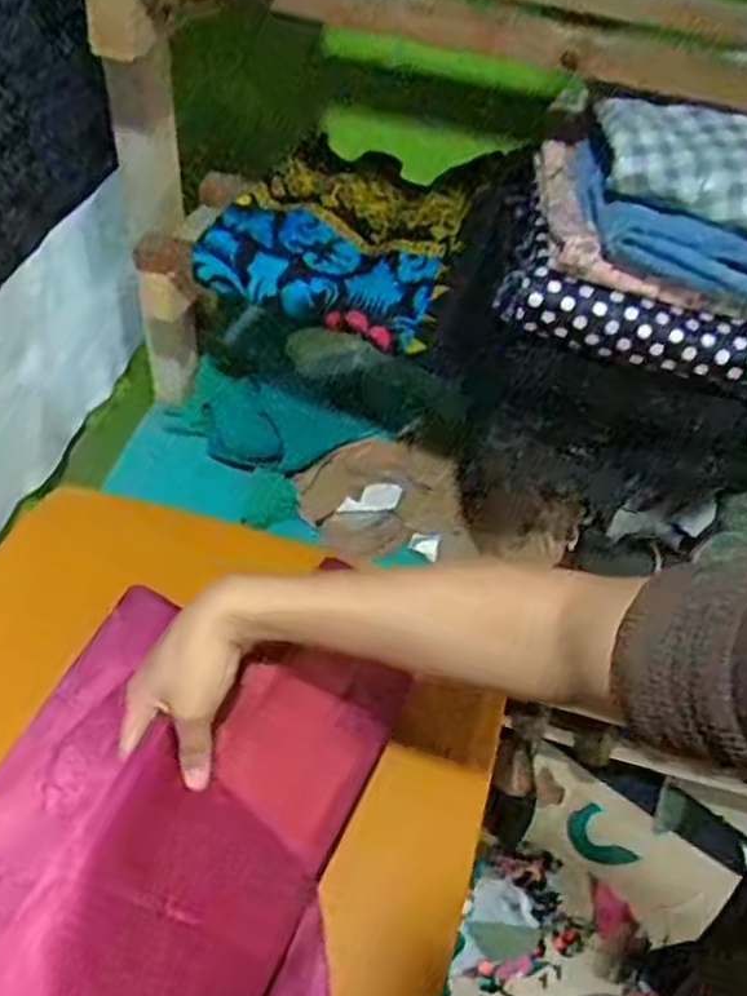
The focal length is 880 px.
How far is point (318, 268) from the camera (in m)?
0.802
